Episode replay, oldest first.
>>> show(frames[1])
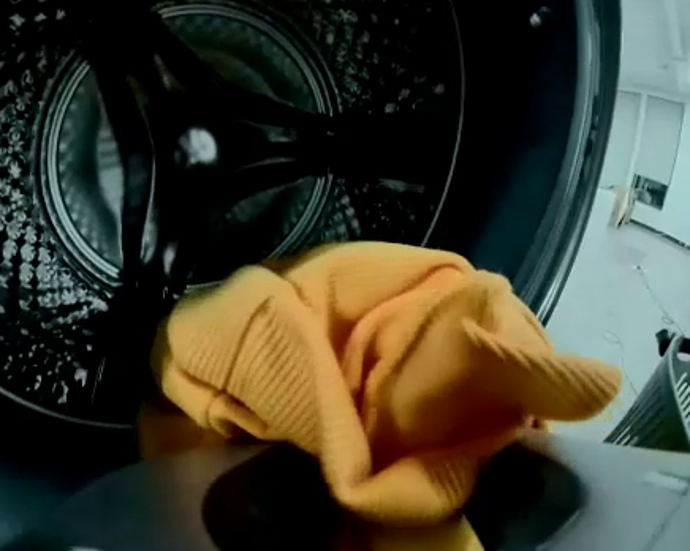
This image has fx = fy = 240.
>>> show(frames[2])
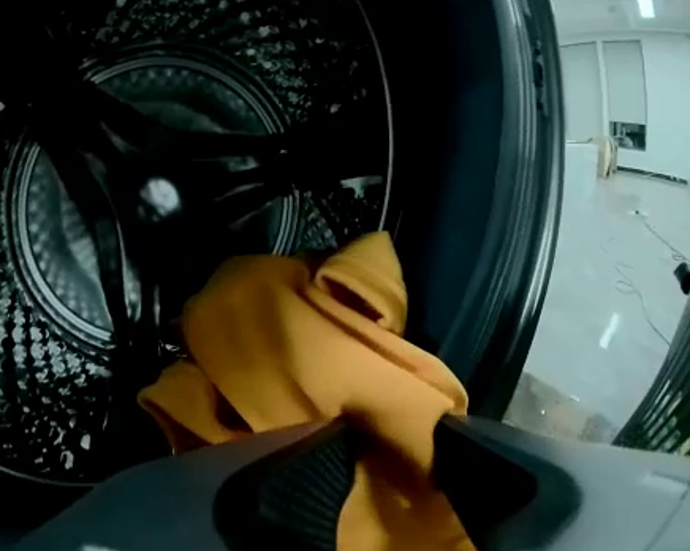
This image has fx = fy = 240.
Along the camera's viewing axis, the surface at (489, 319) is 12 cm out.
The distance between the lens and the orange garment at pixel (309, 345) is 11 cm.
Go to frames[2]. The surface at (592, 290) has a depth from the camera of 79 cm.
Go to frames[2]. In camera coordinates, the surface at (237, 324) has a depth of 12 cm.
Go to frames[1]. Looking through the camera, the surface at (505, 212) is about 13 cm away.
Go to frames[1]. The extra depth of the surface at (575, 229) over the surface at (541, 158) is 4 cm.
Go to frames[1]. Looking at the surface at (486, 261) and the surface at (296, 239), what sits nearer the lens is the surface at (486, 261).
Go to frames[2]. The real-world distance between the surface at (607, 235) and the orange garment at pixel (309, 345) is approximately 213 cm.
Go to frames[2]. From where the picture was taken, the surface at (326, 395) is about 10 cm away.
